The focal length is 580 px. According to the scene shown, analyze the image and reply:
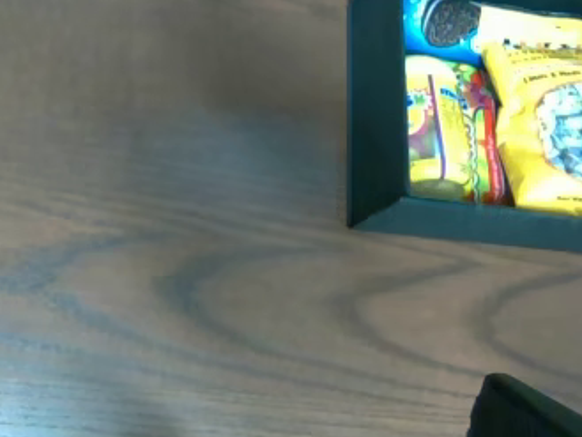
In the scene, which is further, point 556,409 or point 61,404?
point 61,404

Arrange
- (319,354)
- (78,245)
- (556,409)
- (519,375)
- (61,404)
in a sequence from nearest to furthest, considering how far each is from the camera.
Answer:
1. (556,409)
2. (61,404)
3. (78,245)
4. (319,354)
5. (519,375)

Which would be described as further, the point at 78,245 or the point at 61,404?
the point at 78,245

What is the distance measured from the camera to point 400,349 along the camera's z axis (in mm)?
394

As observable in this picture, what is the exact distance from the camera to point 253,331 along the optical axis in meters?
0.370

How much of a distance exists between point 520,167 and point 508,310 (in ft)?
0.328

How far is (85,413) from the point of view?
1.082ft

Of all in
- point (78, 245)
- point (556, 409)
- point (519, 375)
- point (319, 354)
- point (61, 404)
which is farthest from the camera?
point (519, 375)

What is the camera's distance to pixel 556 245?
415mm

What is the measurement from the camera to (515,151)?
1.315 feet

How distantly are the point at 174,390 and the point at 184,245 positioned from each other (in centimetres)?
9.0

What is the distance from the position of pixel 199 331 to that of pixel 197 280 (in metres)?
0.032

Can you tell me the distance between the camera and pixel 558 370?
0.421 m

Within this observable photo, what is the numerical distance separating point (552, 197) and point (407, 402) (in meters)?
0.157

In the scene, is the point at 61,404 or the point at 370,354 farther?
the point at 370,354

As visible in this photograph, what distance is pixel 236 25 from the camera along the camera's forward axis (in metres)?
0.420

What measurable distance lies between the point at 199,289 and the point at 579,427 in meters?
0.302

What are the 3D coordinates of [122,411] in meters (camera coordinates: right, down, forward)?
(-0.101, 0.115, 0.336)

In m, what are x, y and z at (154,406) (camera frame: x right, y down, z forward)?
(-0.083, 0.113, 0.342)

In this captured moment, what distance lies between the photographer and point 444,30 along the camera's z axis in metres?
0.424

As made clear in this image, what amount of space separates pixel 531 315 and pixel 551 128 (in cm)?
12.8

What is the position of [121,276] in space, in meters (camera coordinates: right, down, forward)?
(-0.108, 0.037, 0.354)

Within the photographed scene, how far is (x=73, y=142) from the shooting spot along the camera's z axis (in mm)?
365
